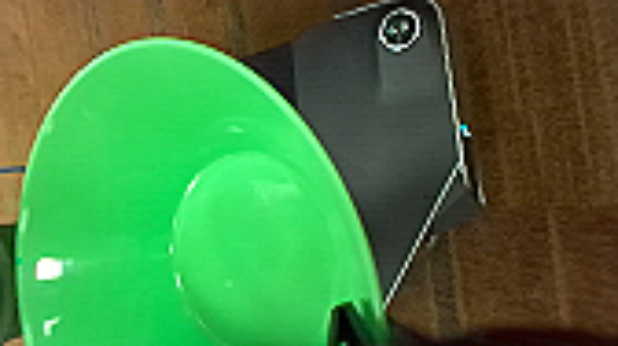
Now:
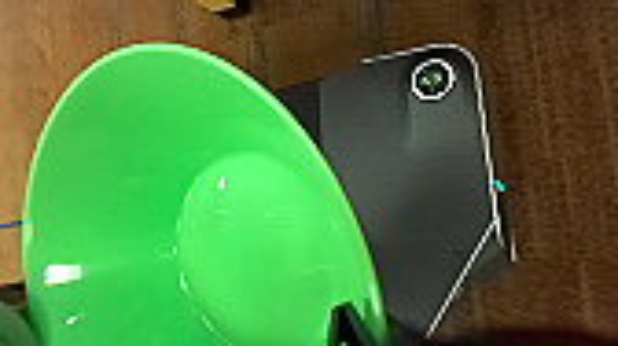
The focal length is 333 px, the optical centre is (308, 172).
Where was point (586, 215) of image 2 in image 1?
[554, 164]
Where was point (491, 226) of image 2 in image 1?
[457, 166]
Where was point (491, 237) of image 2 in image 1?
[457, 177]
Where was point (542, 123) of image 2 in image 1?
[512, 78]
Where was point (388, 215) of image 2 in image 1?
[362, 165]
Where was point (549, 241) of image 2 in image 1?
[520, 192]
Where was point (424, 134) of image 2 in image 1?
[394, 84]
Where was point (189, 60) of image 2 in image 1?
moved
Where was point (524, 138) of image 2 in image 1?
[495, 93]
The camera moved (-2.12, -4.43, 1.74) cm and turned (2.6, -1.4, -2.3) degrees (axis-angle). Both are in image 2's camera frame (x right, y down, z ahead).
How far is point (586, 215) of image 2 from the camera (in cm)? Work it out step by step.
In image 1: (554, 164)
Lens distortion: small
With the camera's turn undone = (554, 164) rotated by (-2.6, 1.4, 2.3) degrees = (567, 189)
Shift in y = 189 − 215 = -26 px
Pixels from centre = 189 − 172 = 17 px
Depth = (focal length × move down − pixels from centre × move ahead) / shift = (333 × (-4.43) − 17 × 1.74) / (-26) = (-1475.19 − 29.58) / (-26) = -1504.77 / (-26) = 57.9 cm
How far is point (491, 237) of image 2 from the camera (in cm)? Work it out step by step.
In image 1: (457, 177)
Lens distortion: small
With the camera's turn undone = (457, 177) rotated by (-2.6, 1.4, 2.3) degrees = (467, 199)
Shift in y = 199 − 237 = -38 px
Pixels from centre = 199 − 172 = 27 px
Depth = (focal length × move down − pixels from centre × move ahead) / shift = (333 × (-4.43) − 27 × 1.74) / (-38) = (-1475.19 − 46.98) / (-38) = -1522.17 / (-38) = 40.1 cm
